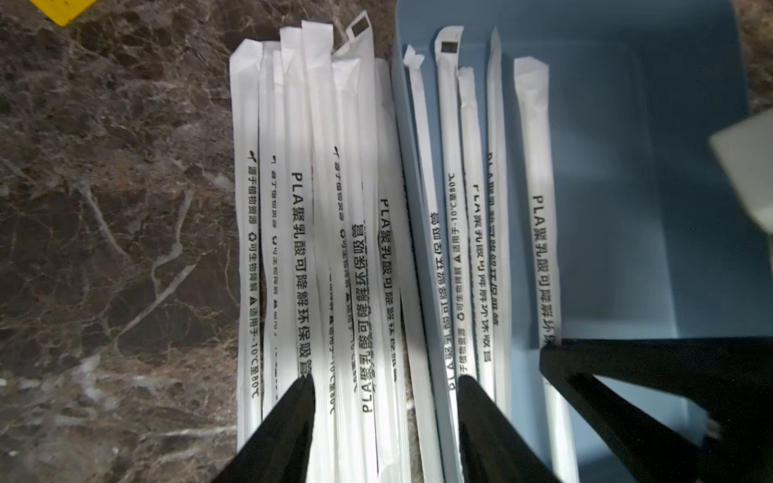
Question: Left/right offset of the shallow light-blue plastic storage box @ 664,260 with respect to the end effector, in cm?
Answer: 17.8 right

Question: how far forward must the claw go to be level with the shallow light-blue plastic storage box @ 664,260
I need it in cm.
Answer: 8.1

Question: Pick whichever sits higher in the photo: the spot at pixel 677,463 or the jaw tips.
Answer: the jaw tips

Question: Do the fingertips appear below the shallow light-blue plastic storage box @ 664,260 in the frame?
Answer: yes

